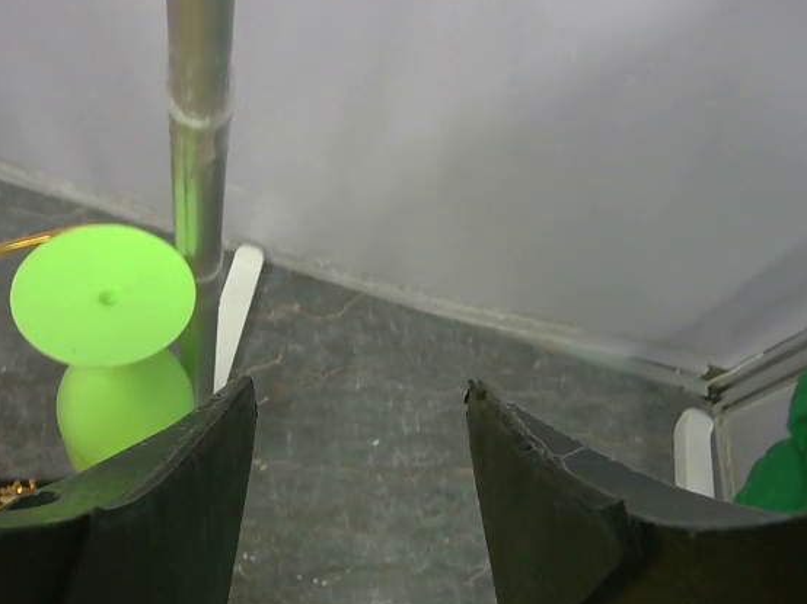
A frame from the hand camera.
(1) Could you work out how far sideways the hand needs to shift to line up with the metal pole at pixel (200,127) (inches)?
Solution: left by 2.2 inches
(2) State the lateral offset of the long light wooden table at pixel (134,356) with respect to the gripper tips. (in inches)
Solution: long light wooden table not visible
